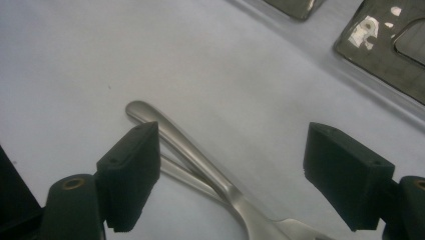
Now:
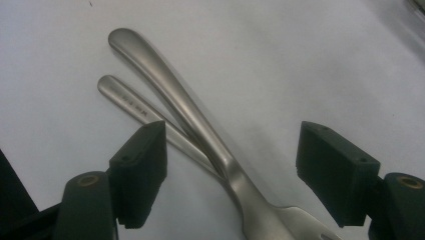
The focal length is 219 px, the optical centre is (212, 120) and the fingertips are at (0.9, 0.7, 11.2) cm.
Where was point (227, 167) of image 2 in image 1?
[228, 192]
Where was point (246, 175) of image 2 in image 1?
[244, 196]
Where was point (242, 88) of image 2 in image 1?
[230, 131]
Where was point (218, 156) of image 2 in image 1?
[220, 185]
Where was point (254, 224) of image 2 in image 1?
[258, 237]
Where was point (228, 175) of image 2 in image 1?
[230, 199]
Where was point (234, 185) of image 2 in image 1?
[236, 206]
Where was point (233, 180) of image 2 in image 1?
[234, 202]
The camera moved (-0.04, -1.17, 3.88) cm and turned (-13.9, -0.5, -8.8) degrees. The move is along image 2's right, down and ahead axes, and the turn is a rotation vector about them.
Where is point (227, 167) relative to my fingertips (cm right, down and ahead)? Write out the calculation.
Match in image 1: (228, 192)
Lens distortion: small
With the camera's turn undone = (228, 192) rotated by (13.9, 0.5, 8.8) degrees = (222, 138)
Shift in y = 138 - 167 = -29 px
Pixels from centre = 138 - 120 = 18 px
Depth = (focal length * move down - pixels from centre * move ahead) / shift = (219 * (-1.17) - 18 * 3.88) / (-29) = (-256.23 - 69.84) / (-29) = -326.07 / (-29) = 11.2 cm
Right of the camera = (x - centre x) * depth / focal length = (227 - 212) * 11.2 / 219 = 0.8 cm
Down from the camera = (y - centre y) * depth / focal length = (167 - 120) * 11.2 / 219 = 2.4 cm
Offset = (right, down, depth) - fingertips = (0.8, 2.4, 11.2) - (0.9, 0.7, 11.2) = (-0.1, 1.7, 0.0) cm
Between the fingers? maybe
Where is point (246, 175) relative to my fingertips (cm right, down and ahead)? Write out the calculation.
Match in image 1: (244, 196)
Lens distortion: small
With the camera's turn undone = (244, 196) rotated by (13.9, 0.5, 8.8) degrees = (237, 144)
Shift in y = 144 - 175 = -31 px
Pixels from centre = 144 - 120 = 24 px
Depth = (focal length * move down - pixels from centre * move ahead) / shift = (219 * (-1.17) - 24 * 3.88) / (-31) = (-256.23 - 93.12) / (-31) = -349.35 / (-31) = 11.3 cm
Right of the camera = (x - centre x) * depth / focal length = (246 - 212) * 11.3 / 219 = 1.8 cm
Down from the camera = (y - centre y) * depth / focal length = (175 - 120) * 11.3 / 219 = 2.8 cm
Offset = (right, down, depth) - fingertips = (1.8, 2.8, 11.3) - (0.9, 0.7, 11.2) = (0.9, 2.1, 0.1) cm
Between the fingers? no
